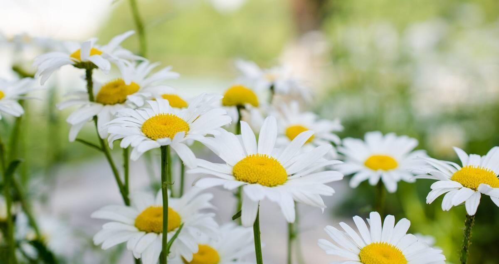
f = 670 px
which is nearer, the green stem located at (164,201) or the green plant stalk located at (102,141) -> The green stem
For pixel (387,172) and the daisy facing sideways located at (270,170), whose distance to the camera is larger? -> Pixel (387,172)
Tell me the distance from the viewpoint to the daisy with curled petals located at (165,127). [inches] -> Roughly 11.2 inches
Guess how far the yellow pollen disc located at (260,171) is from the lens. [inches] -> Roughly 10.9 inches
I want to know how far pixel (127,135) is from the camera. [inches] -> Roughly 11.0 inches
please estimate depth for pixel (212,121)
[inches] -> Roughly 11.4 inches
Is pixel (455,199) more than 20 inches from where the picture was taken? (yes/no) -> No
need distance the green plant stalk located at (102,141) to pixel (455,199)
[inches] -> Roughly 6.5 inches
